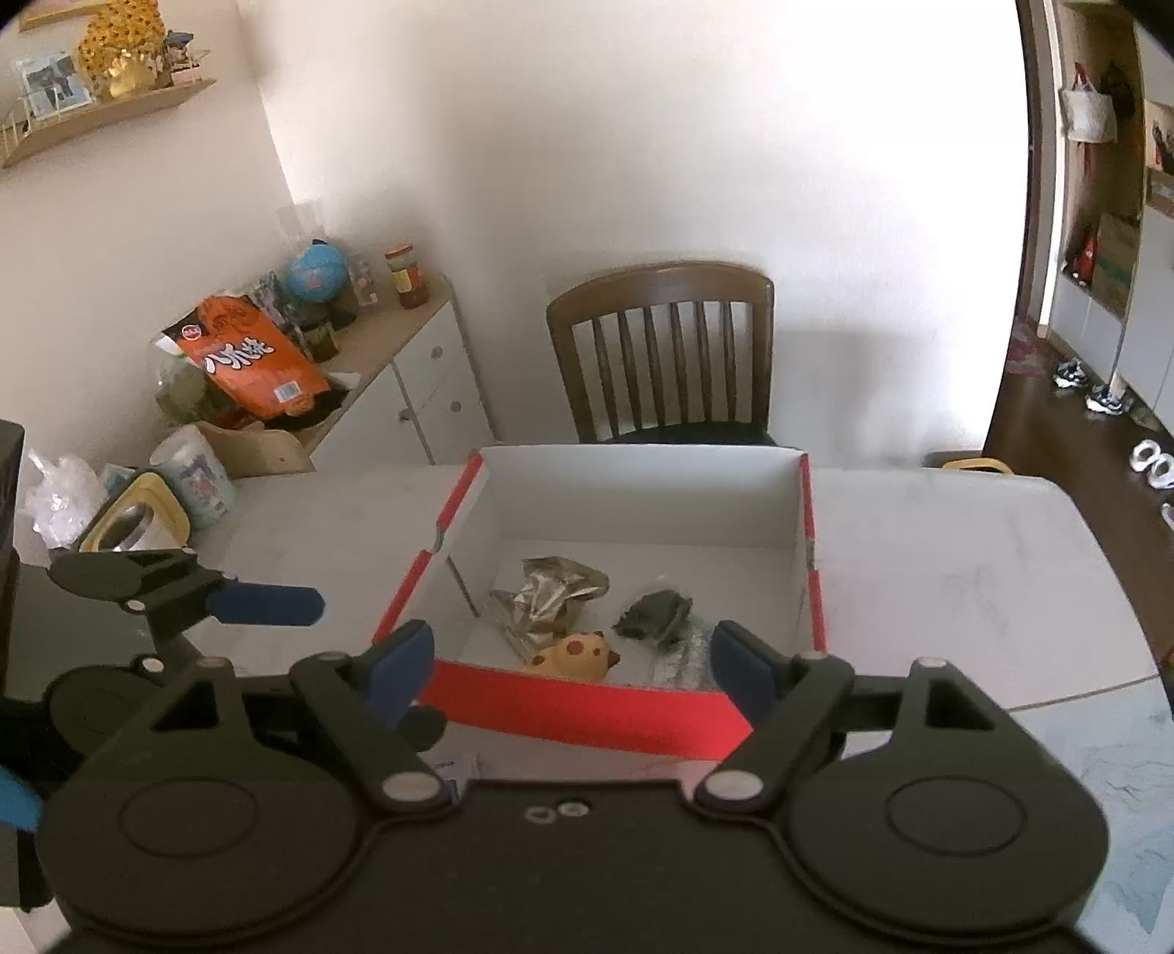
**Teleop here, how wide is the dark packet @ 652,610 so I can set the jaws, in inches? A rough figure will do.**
approx. 2 in

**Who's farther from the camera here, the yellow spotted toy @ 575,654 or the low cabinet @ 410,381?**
the low cabinet

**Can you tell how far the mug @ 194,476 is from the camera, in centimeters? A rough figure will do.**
approx. 63 cm

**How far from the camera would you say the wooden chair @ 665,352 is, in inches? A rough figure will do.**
approx. 44 in

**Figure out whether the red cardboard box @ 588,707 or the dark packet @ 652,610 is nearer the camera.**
the red cardboard box

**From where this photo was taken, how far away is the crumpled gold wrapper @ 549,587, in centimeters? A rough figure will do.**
approx. 43 cm

